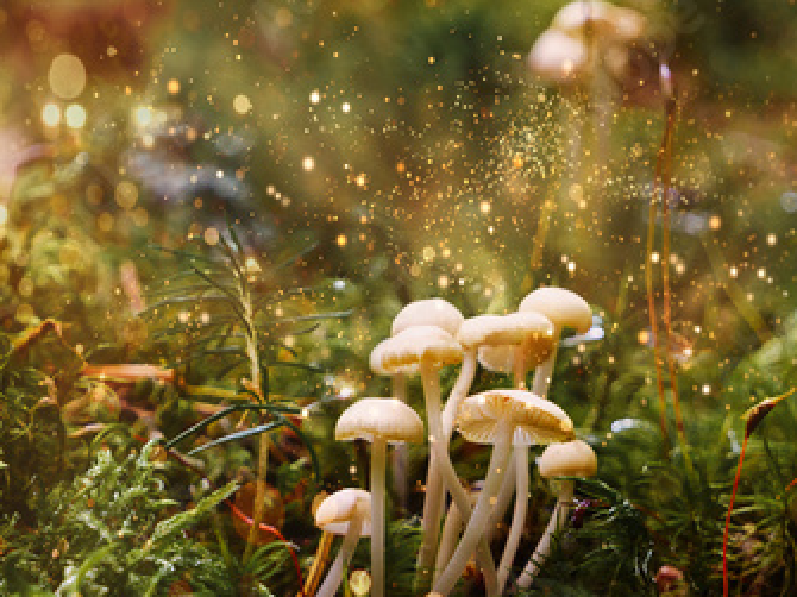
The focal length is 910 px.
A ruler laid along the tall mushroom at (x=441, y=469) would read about 1.0 inches.
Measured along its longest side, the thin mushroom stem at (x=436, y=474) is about 0.9 inches.
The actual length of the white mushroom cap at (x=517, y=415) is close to 0.5 inches.
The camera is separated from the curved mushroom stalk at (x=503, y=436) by 3.9 inches.
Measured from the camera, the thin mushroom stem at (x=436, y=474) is 3.9 inches away.
